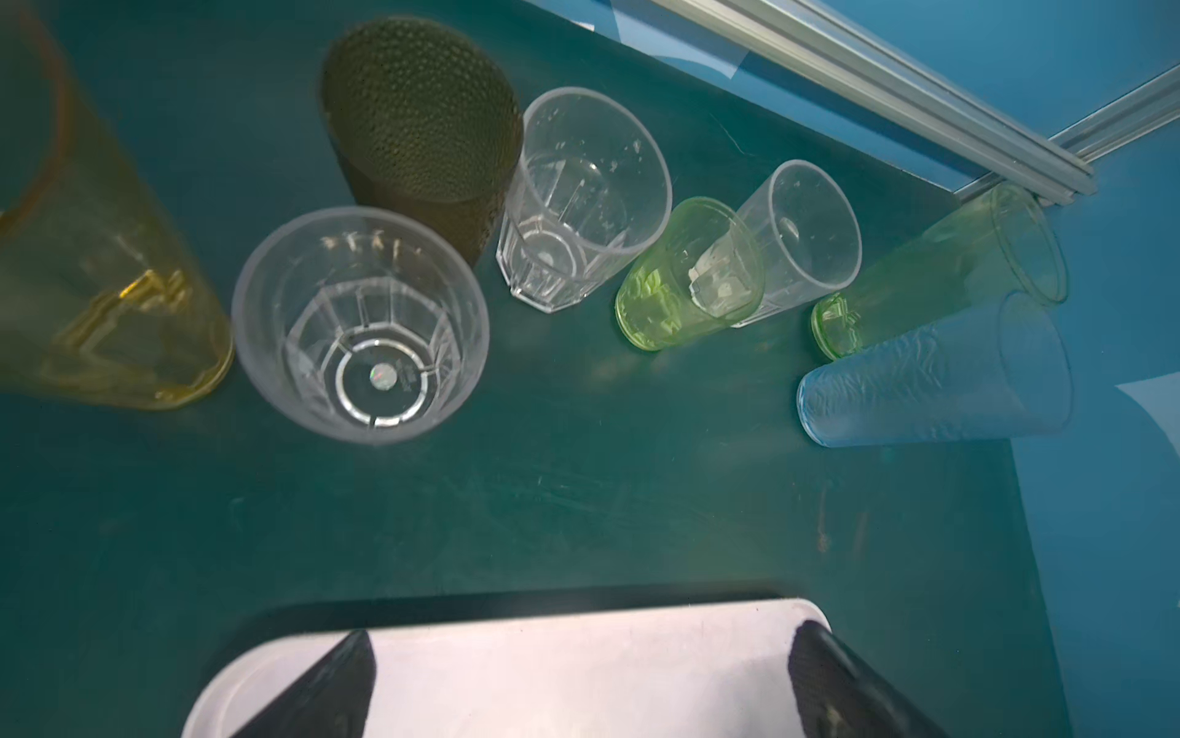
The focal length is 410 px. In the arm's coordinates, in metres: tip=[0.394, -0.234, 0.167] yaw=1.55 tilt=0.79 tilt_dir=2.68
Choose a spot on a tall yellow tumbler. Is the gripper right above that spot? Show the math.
Tall yellow tumbler: pixel (115, 306)
Where the gripper would land: (467, 568)
Error right in the image ≈ -0.115 m
Error up in the image ≈ 0.080 m
Image right, in the arm's axes = (cos(yaw), sin(yaw)) = (cos(1.55), sin(1.55)) = (0.021, 1.000)
Image up, in the arm's axes = (-sin(yaw), cos(yaw)) = (-1.000, 0.021)
Move = error right × image right + error up × image up = -0.115 × (0.021, 1.000) + 0.080 × (-1.000, 0.021) = (-0.082, -0.113) m
Goal = tip + move = (0.394, -0.234) + (-0.082, -0.113) = (0.312, -0.347) m
Length of the move = √((-0.082)² + (-0.113)²) = 0.140 m
Lined up (within 0.02 m)? 0.140 ≥ 0.02, so no
